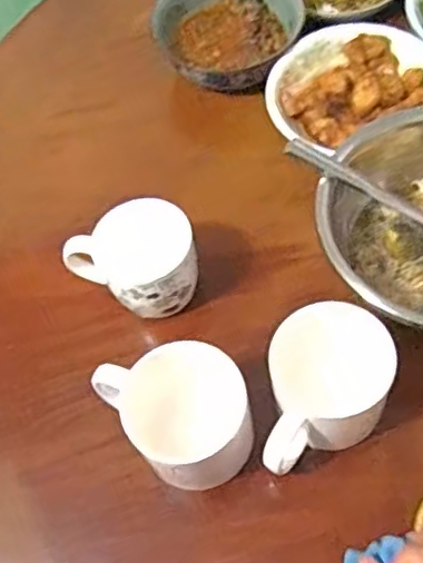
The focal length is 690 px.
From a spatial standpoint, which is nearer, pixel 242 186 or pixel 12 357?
pixel 12 357

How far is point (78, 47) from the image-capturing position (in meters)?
0.85

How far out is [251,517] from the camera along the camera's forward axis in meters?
0.54

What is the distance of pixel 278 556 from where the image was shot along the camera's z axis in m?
0.52

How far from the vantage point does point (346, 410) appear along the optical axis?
484 mm

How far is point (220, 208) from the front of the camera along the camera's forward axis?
0.70 m

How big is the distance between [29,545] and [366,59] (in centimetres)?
57.2

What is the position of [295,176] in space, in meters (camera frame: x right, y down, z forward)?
(0.084, -0.104, 0.683)

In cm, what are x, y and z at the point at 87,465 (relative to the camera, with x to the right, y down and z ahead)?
(-10.4, 15.5, 57.8)

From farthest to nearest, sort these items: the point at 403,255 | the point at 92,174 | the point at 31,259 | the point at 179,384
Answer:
1. the point at 92,174
2. the point at 31,259
3. the point at 403,255
4. the point at 179,384

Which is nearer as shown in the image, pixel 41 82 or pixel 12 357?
pixel 12 357

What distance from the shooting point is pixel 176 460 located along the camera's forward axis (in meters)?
0.48

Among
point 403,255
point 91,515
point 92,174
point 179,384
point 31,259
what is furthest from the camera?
point 92,174

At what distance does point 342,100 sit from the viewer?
719mm

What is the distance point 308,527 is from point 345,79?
0.47 metres

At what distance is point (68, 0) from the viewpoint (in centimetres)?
88.8

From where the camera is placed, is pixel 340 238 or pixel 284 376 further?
pixel 340 238

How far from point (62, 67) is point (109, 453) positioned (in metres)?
0.48

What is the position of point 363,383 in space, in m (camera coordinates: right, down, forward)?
(0.110, 0.074, 0.487)

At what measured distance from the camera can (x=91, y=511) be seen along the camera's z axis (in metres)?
0.56

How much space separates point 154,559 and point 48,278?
0.28m

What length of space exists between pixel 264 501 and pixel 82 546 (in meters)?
0.15

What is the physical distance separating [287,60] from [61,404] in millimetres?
412
